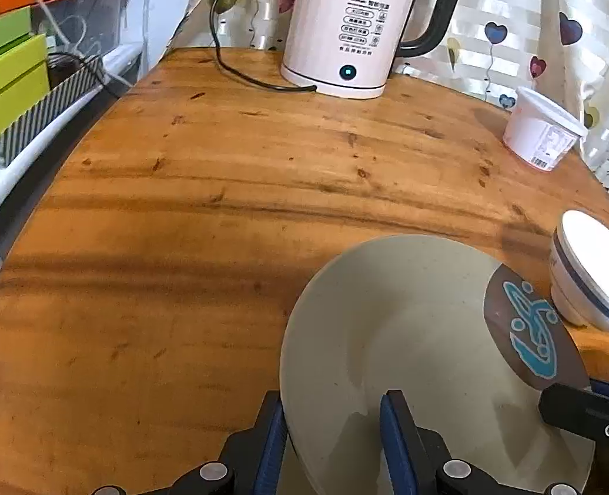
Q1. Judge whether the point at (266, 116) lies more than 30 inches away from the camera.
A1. no

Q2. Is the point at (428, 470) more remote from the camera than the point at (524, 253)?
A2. no

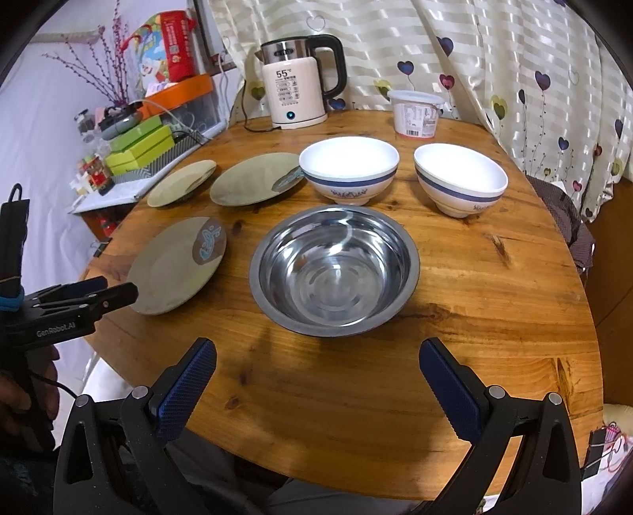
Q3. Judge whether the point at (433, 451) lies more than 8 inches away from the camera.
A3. no

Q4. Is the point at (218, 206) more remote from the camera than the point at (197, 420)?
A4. yes

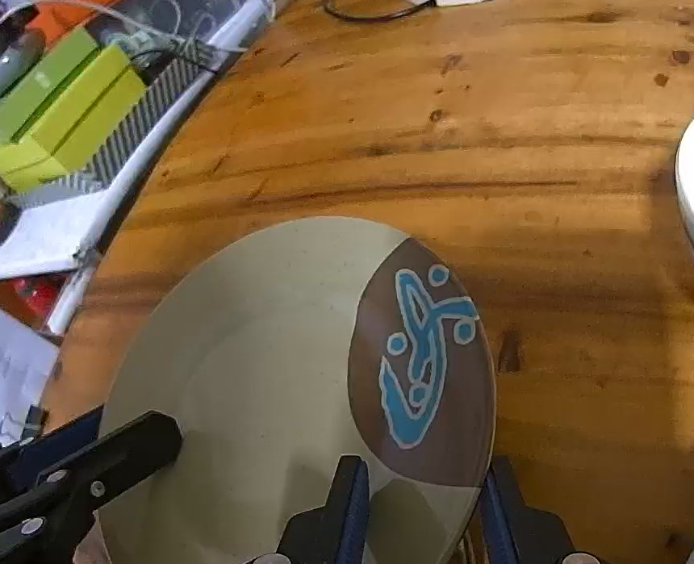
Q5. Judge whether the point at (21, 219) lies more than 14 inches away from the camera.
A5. yes

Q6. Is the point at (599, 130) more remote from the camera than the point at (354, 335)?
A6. yes

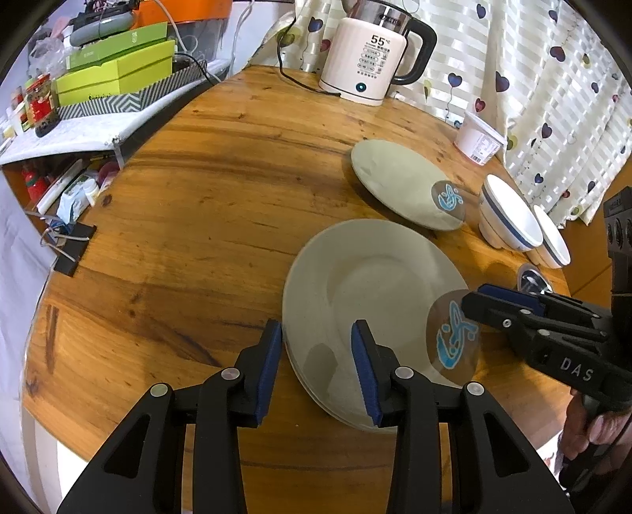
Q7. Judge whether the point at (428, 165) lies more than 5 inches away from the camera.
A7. yes

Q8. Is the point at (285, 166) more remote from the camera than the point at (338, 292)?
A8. yes

